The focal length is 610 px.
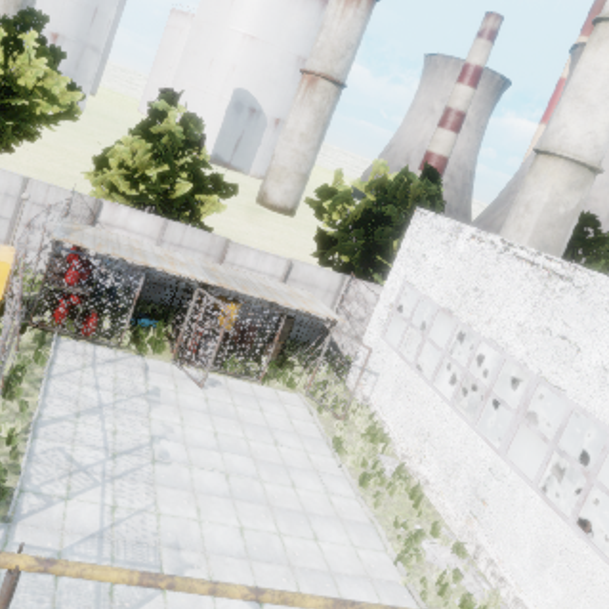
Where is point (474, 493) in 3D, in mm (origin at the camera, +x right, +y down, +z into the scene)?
(4639, 5090, 18255)

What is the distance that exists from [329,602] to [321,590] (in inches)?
319

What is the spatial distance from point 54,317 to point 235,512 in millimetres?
9488

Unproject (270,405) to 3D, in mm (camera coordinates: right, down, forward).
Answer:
(-1267, 3330, 21658)

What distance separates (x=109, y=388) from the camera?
60.1ft

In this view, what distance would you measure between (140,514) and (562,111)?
23915 mm

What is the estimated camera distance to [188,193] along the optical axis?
1024 inches

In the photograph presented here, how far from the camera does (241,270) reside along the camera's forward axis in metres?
27.0

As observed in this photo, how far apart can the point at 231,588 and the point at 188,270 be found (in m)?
16.1

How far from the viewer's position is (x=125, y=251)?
67.9 ft

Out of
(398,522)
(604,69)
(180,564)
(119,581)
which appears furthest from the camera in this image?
(604,69)

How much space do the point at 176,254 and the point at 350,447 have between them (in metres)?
9.63

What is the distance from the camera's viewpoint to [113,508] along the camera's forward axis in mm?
13666

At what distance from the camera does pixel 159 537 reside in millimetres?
13461

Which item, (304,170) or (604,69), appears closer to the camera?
(604,69)

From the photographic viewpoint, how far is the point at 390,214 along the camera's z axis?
31.2 m

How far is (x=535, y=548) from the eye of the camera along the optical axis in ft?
52.5

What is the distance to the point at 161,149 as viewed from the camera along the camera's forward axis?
2653 cm

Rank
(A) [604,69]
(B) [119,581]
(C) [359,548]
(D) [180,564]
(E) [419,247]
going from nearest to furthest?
(B) [119,581] < (D) [180,564] < (C) [359,548] < (E) [419,247] < (A) [604,69]

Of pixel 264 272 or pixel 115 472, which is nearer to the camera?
pixel 115 472

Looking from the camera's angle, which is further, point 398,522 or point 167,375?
point 167,375

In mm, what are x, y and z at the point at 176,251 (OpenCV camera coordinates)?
(-5606, -2426, 26056)

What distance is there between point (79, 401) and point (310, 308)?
29.7 ft
